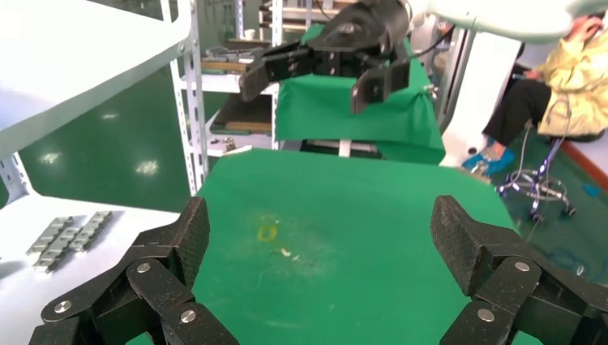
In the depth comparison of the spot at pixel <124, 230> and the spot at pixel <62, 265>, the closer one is the spot at pixel <62, 265>.
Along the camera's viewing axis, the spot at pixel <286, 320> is fifty-seven centimetres out.
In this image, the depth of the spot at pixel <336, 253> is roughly seventy-one centimetres.
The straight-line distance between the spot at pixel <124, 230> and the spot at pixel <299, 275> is forty-two centimetres.
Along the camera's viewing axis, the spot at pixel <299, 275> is sixty-five centimetres out.
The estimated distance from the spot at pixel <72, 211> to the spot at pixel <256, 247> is forty-six centimetres.
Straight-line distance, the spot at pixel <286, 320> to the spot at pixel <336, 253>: nineteen centimetres.
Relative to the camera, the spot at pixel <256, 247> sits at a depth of seventy-one centimetres.
